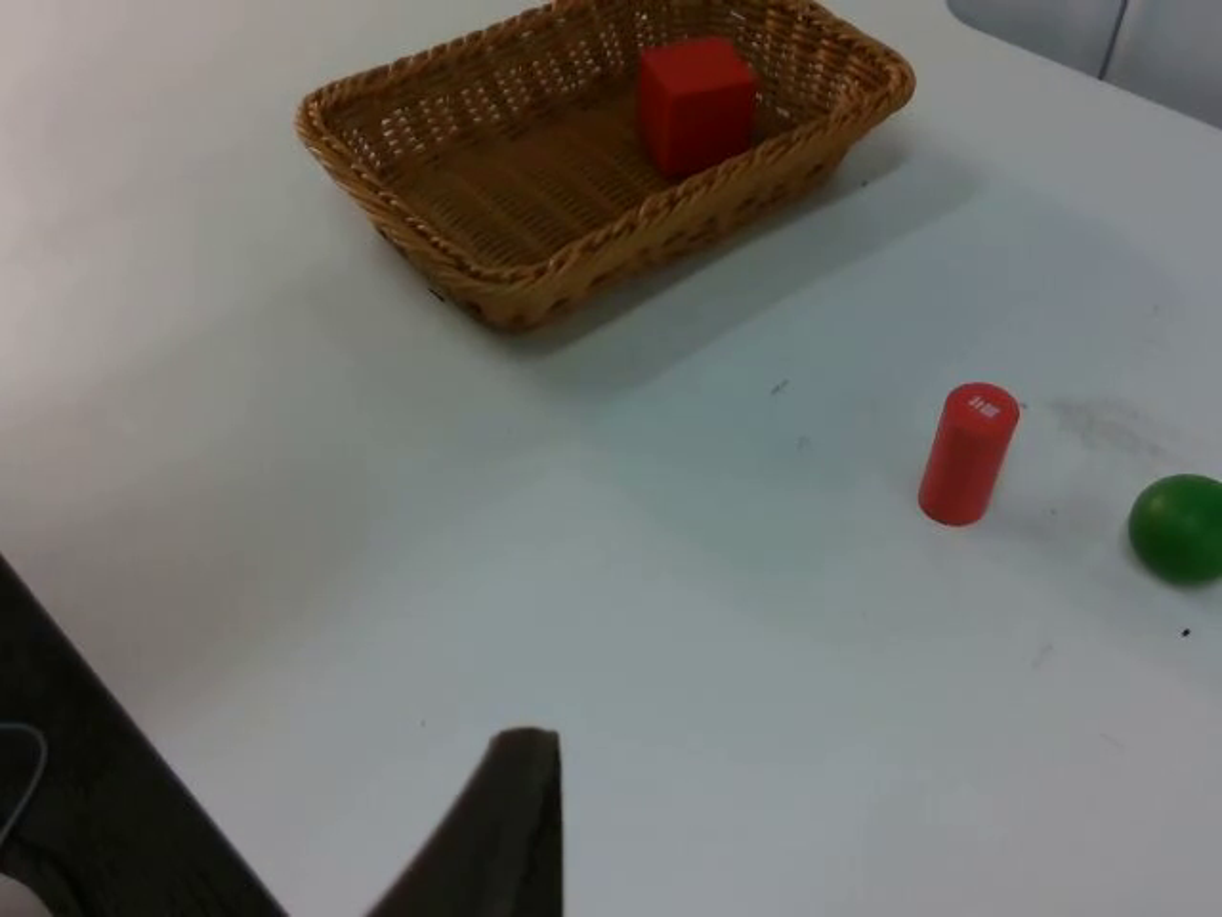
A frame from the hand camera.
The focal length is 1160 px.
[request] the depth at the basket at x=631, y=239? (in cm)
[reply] around 54.3 cm
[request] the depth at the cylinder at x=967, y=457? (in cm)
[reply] around 47.0 cm
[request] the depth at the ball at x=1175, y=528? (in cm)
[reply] around 46.2 cm
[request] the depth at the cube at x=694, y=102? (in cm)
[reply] around 60.4 cm
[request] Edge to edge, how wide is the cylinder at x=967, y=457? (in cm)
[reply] around 2.8 cm
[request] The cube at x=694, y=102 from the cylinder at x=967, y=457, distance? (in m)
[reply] around 0.252 m
